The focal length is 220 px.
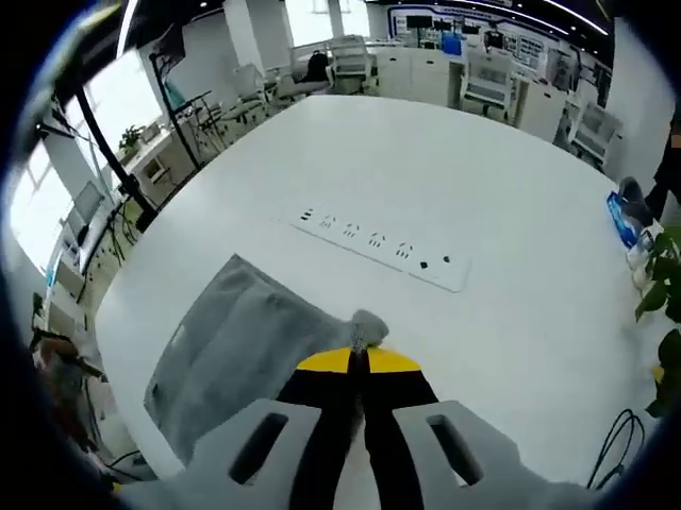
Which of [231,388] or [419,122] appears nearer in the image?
[231,388]

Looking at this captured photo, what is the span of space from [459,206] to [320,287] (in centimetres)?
25.1

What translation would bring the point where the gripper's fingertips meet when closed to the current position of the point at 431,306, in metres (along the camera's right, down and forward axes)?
(0.083, 0.015, 0.125)

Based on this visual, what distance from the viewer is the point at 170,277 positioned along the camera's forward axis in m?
0.334

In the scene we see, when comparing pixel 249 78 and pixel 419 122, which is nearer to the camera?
pixel 419 122

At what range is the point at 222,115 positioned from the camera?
2.165 m

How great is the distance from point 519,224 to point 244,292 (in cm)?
44.8

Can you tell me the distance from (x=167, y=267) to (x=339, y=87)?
2.777 metres

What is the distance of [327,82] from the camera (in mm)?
1846

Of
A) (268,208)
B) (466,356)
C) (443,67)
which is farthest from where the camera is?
(443,67)

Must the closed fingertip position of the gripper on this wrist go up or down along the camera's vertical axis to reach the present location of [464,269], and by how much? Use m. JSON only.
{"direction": "up", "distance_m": 0.027}

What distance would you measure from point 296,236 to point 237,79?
340.5 centimetres

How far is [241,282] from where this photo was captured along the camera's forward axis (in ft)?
1.008

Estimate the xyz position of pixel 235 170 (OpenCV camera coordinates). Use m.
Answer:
(-0.306, -0.203, 0.510)

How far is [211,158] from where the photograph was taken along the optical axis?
2.311 meters

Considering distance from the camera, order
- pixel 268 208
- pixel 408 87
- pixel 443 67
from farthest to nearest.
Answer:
pixel 408 87, pixel 443 67, pixel 268 208

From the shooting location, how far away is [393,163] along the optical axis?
423 mm

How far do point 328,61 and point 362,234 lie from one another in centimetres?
250.4

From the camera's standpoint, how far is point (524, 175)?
1.206 feet

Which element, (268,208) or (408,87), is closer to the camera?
(268,208)

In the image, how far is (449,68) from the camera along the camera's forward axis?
1489 millimetres

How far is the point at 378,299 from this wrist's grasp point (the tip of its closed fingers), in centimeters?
14.2

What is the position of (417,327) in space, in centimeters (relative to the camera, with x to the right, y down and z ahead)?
(7.5, 9.2, 24.1)

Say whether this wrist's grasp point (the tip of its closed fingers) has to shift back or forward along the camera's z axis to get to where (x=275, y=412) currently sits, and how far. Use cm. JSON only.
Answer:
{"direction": "back", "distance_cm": 7.6}

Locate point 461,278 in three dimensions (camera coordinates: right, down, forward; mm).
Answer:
(140, 40, 266)

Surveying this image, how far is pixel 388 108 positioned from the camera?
23.90 inches

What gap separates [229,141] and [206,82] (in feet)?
6.752
